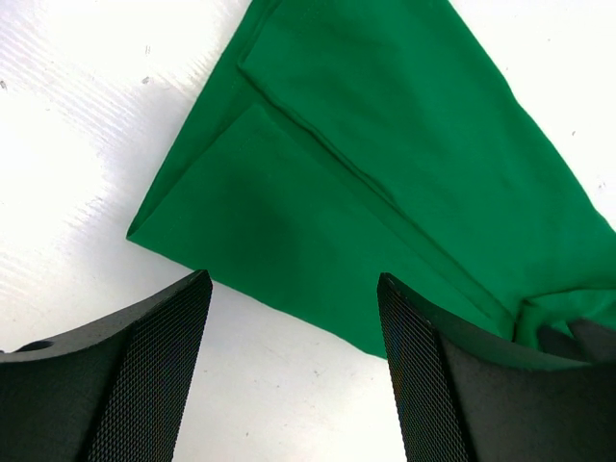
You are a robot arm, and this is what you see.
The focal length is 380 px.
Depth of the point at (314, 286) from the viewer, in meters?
About 0.286 m.
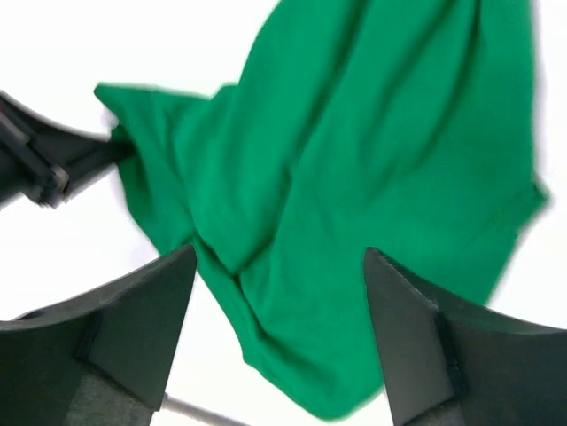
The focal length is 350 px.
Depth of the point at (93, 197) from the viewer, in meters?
About 0.414 m.
